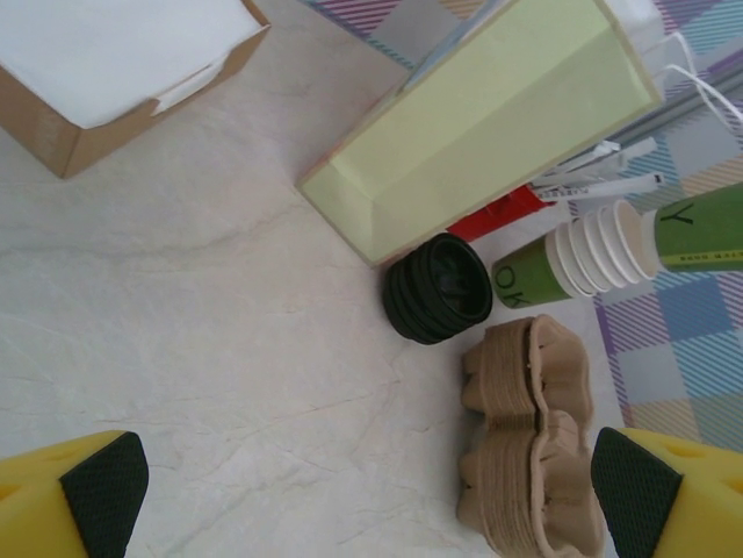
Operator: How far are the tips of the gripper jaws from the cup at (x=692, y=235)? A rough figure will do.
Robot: Looks like 0.43 meters.
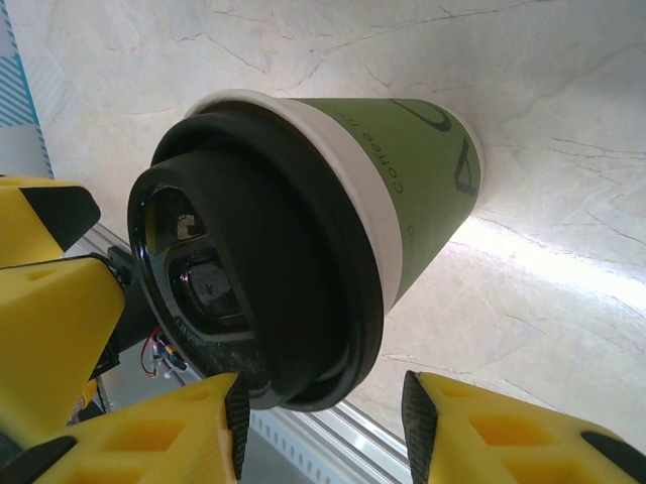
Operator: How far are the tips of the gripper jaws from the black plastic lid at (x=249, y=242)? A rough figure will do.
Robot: Looks like 0.04 meters.
